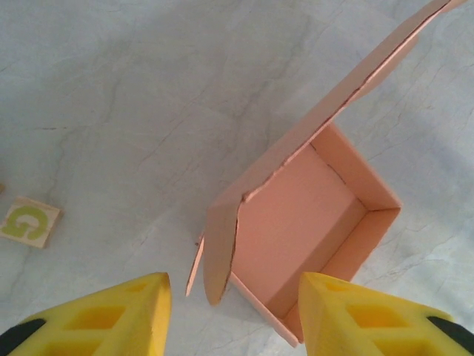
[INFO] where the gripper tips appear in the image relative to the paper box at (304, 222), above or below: Below
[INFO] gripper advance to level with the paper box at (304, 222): 15.5 centimetres
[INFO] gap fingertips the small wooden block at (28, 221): 17.8 centimetres
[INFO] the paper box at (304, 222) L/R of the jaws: Right
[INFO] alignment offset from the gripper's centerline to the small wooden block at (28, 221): Left by 14.2 centimetres; down by 4.2 centimetres
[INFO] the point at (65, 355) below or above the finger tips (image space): Below
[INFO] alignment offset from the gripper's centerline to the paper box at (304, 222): Right by 6.5 centimetres; down by 8.2 centimetres
